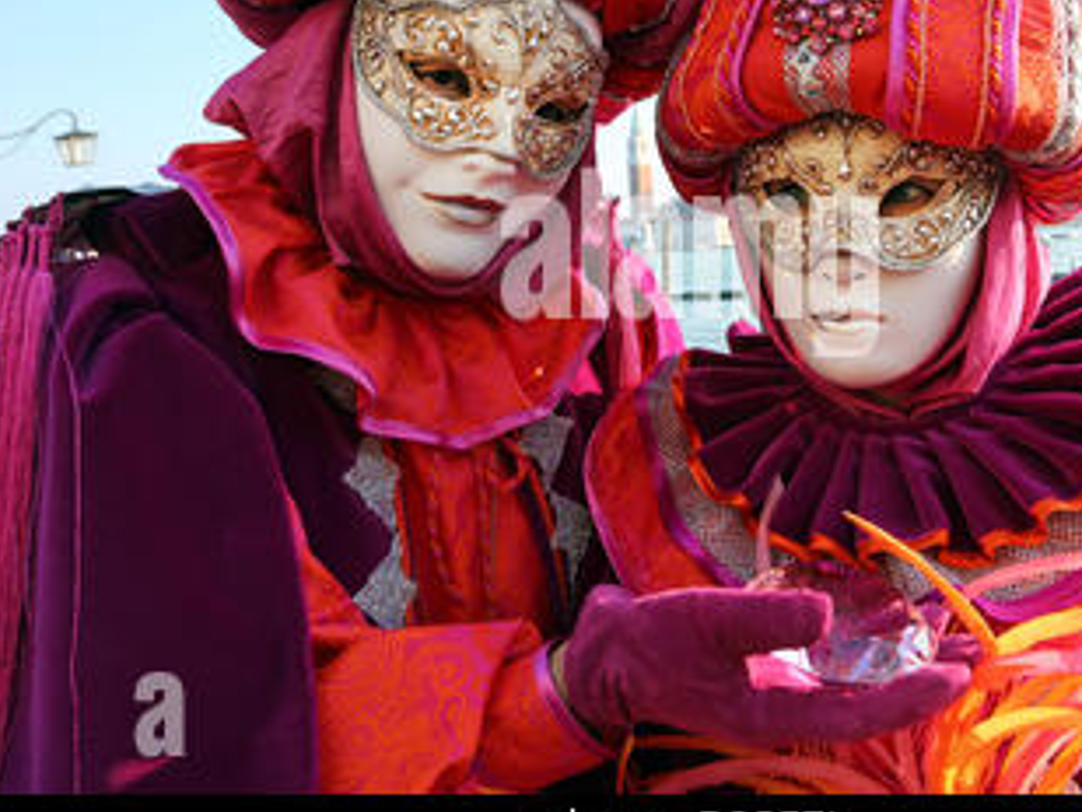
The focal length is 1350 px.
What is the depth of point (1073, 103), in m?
0.855
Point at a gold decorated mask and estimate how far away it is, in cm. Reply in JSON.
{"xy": [863, 194], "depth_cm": 88.2}
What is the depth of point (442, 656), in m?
0.789
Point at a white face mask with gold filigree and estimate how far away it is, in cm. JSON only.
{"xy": [470, 106], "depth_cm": 89.3}
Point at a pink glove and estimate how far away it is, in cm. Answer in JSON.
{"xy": [716, 677], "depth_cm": 69.3}
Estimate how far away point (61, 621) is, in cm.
75.4
